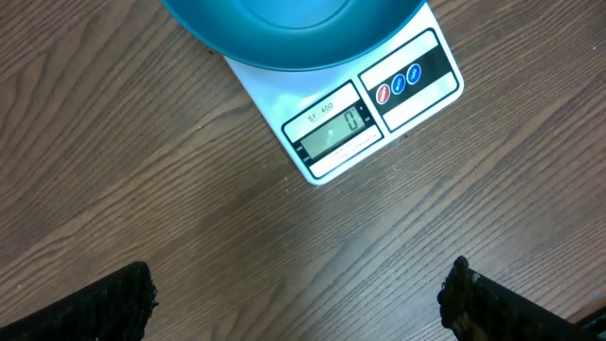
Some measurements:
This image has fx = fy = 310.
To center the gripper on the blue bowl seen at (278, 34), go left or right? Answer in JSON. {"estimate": "left"}
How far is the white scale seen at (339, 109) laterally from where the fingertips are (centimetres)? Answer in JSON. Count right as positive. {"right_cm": 2.9}
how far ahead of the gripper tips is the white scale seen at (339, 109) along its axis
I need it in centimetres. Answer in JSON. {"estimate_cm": 17.4}
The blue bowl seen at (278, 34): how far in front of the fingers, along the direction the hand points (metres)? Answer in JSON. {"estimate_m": 0.182}
